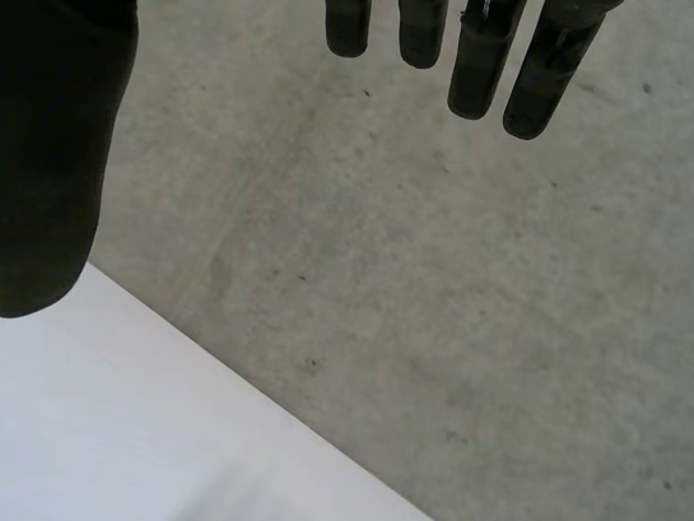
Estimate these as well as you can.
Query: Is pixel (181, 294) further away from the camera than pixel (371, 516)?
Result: yes
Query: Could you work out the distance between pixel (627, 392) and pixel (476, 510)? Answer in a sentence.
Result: The actual distance between pixel (627, 392) and pixel (476, 510) is close to 23.8 centimetres.
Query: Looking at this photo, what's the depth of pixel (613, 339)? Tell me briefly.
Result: Pixel (613, 339) is at a depth of 62.1 centimetres.
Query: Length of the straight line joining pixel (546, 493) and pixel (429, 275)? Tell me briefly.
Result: The estimated distance from pixel (429, 275) to pixel (546, 493) is 30.6 centimetres.
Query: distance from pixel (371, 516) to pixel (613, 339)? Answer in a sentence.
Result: In the real scene, pixel (371, 516) and pixel (613, 339) are separated by 35.7 centimetres, point to point.
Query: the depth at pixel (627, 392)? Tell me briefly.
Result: The scene depth at pixel (627, 392) is 62.2 centimetres.
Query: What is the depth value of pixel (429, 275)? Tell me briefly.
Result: By my estimate, pixel (429, 275) is 65.8 centimetres from the camera.
